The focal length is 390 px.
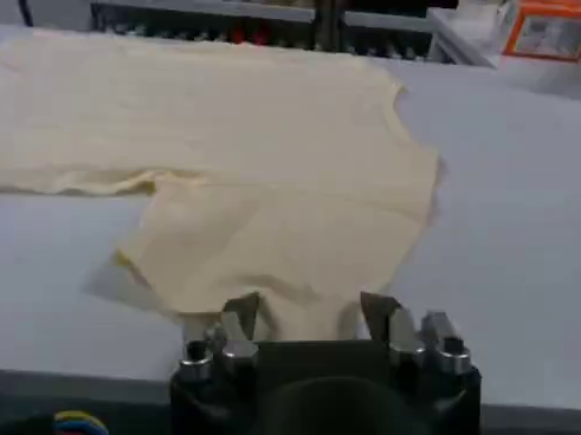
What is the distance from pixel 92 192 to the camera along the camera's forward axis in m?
0.28

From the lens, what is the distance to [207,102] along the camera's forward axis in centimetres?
39.2

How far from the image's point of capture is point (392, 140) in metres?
0.35

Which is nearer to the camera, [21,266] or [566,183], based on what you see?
[21,266]

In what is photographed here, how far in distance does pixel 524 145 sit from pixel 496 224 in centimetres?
13.3

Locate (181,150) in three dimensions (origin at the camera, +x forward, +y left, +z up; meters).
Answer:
(0.321, 0.088, 0.054)

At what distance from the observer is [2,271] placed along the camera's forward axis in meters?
0.22

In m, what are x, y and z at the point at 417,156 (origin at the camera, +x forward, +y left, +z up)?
(0.333, -0.109, 0.052)

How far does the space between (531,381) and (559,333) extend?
0.04 m

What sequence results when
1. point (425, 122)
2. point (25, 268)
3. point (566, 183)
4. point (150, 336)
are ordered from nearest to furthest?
point (150, 336) < point (25, 268) < point (566, 183) < point (425, 122)

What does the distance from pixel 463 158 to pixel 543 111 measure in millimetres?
165

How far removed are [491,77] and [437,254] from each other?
1.139 feet

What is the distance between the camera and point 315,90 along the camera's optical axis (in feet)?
1.39

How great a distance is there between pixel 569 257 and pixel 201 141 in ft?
0.94

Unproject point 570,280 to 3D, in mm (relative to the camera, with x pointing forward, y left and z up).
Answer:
(237, -175, -40)

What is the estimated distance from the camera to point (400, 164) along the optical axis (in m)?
0.32

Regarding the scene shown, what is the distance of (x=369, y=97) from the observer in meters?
0.42

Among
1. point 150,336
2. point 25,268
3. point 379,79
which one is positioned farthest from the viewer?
point 379,79

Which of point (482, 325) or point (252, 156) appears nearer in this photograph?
point (482, 325)

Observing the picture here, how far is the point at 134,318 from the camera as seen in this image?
0.671ft

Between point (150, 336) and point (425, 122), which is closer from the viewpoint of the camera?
point (150, 336)

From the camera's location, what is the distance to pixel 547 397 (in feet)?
0.59

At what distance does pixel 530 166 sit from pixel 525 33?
0.36m
